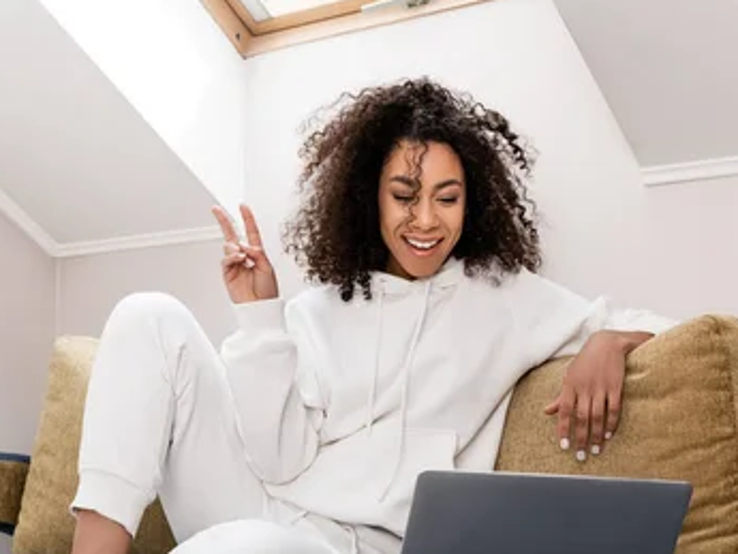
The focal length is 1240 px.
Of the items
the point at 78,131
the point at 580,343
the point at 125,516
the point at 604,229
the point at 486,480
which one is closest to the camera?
the point at 486,480

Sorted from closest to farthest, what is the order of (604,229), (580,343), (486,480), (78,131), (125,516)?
(486,480)
(125,516)
(580,343)
(604,229)
(78,131)

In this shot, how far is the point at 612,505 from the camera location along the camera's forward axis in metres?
1.10

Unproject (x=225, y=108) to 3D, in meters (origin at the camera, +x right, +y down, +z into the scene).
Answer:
(-0.32, -0.38, 2.76)

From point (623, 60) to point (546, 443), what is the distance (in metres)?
0.71

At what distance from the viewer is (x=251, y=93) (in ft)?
9.20

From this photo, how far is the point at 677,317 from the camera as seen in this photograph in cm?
213

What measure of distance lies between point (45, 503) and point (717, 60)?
4.47 feet

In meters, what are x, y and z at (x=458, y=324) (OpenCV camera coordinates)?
(0.13, 0.07, 1.82)

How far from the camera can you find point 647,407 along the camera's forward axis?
1.63 meters

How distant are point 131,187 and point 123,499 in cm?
133

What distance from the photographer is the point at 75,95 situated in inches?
100

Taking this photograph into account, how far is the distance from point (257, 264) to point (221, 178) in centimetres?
105

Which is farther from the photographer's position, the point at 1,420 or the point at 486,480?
the point at 1,420

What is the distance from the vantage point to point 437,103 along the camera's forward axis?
2017 millimetres

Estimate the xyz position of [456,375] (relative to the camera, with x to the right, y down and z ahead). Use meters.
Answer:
(0.12, 0.14, 1.76)

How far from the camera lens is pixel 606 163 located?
7.39 feet

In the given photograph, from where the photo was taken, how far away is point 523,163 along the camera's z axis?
2.11m

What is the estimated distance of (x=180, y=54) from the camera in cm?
266

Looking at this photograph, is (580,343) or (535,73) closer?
(580,343)

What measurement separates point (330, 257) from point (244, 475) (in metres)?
0.41

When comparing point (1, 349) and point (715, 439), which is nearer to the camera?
point (715, 439)

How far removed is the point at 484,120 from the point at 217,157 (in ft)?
2.84
